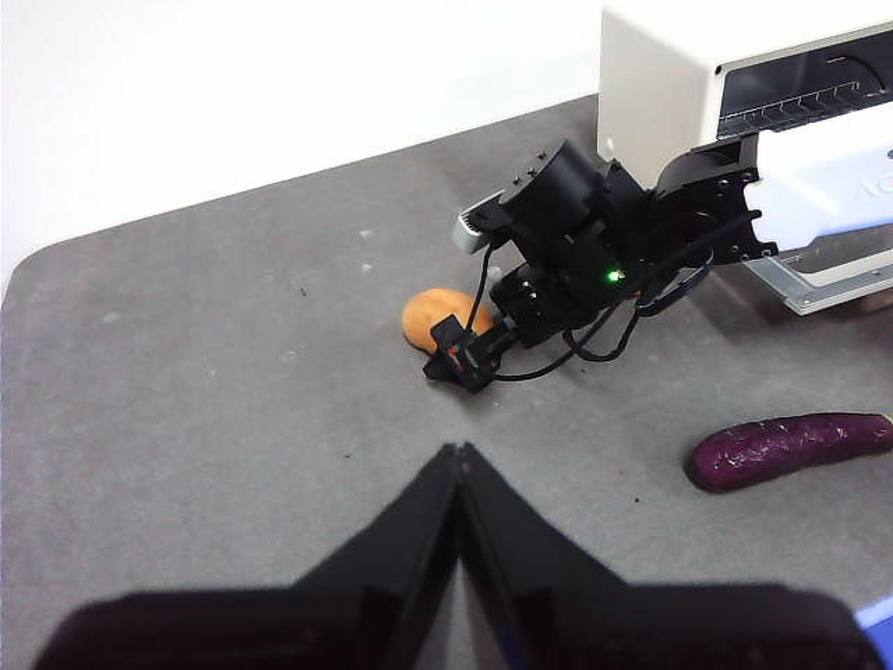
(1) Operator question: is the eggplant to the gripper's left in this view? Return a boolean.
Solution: False
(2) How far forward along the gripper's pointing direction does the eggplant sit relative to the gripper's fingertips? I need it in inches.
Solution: About 10.8 inches, forward only.
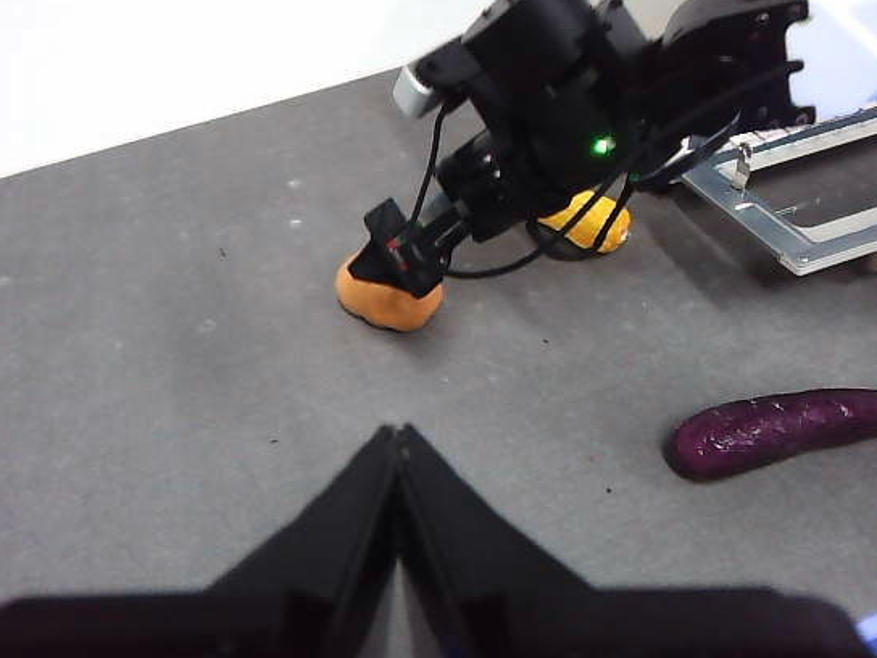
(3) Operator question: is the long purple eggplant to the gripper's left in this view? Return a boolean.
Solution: False
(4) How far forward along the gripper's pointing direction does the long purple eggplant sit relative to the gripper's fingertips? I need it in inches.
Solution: About 10.8 inches, forward only.
